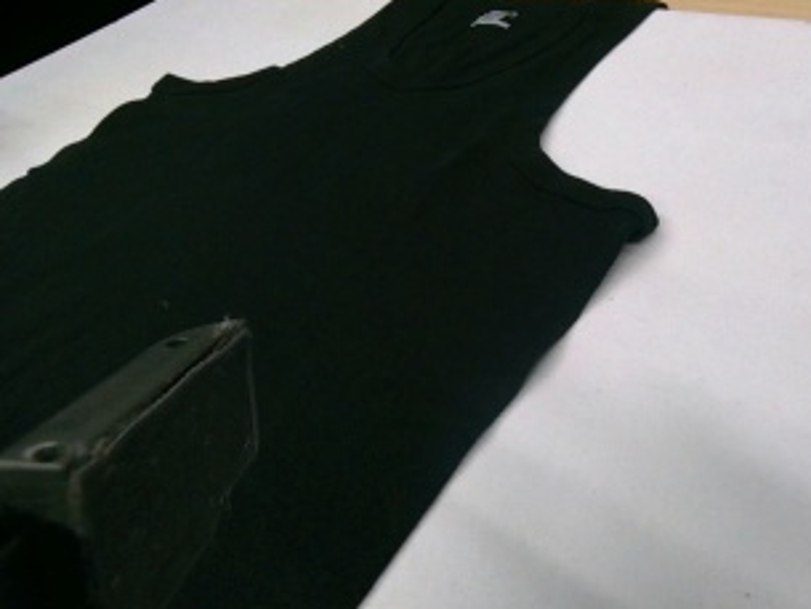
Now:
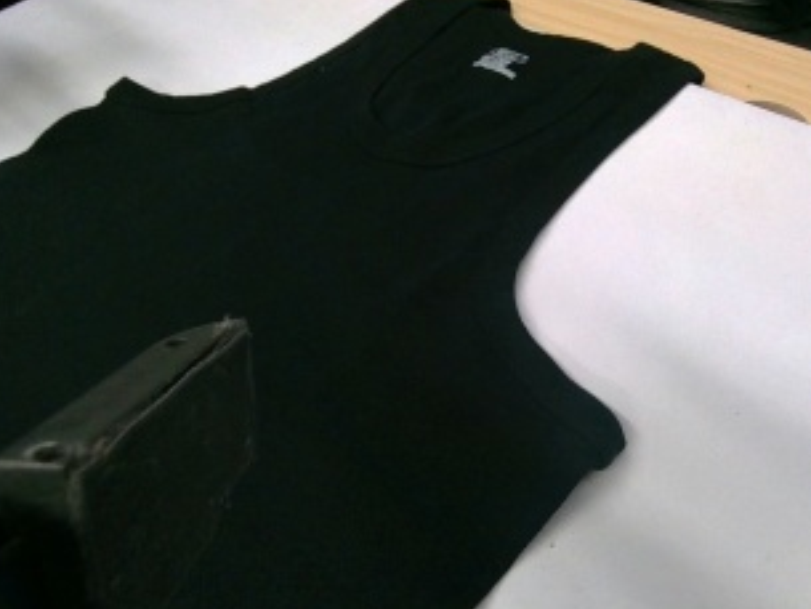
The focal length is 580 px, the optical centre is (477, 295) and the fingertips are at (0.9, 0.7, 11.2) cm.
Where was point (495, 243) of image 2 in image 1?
[517, 123]
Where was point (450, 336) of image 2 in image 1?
[493, 181]
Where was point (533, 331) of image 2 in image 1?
[565, 168]
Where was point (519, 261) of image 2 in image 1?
[541, 130]
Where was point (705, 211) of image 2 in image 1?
[690, 80]
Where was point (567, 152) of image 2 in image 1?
[565, 62]
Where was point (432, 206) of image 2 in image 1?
[457, 109]
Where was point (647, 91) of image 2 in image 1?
[622, 18]
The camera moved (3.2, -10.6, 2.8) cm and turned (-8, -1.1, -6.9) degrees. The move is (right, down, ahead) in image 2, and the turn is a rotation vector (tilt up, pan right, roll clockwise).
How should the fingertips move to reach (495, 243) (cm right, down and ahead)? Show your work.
Match in image 1: (517, 123)
Lens distortion: small
Corrected for the turn = (517, 123) rotated by (8, 1.1, 6.9) degrees = (557, 37)
Shift in y = 37 - 243 = -206 px
Pixels from centre = 37 - 295 = -258 px
Depth = (focal length × move down - pixels from centre × move ahead) / shift = (580 × (-10.6) - (-258) × 2.8) / (-206) = (-6148 - (-722.4)) / (-206) = -5425.6 / (-206) = 26.3 cm
Right of the camera = (x - centre x) × depth / focal length = (495 - 477) × 26.3 / 580 = 0.8 cm
Down from the camera = (y - centre y) × depth / focal length = (243 - 295) × 26.3 / 580 = -2.4 cm
Offset = (right, down, depth) - fingertips = (0.8, -2.4, 26.3) - (0.9, 0.7, 11.2) = (-0.1, -3.1, 15.1) cm
Between the fingers? no
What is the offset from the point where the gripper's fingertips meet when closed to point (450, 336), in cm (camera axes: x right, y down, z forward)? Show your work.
Match in image 1: (493, 181)
Lens distortion: small
Corrected for the turn = (493, 181) rotated by (8, 1.1, 6.9) degrees = (524, 98)
Shift in y = 98 - 336 = -238 px
Pixels from centre = 98 - 295 = -197 px
Depth = (focal length × move down - pixels from centre × move ahead) / shift = (580 × (-10.6) - (-197) × 2.8) / (-238) = (-6148 - (-551.6)) / (-238) = -5596.4 / (-238) = 23.5 cm
Right of the camera = (x - centre x) × depth / focal length = (450 - 477) × 23.5 / 580 = -1.1 cm
Down from the camera = (y - centre y) × depth / focal length = (336 - 295) × 23.5 / 580 = 1.7 cm
Offset = (right, down, depth) - fingertips = (-1.1, 1.7, 23.5) - (0.9, 0.7, 11.2) = (-2.0, 1.0, 12.3) cm
Between the fingers? no
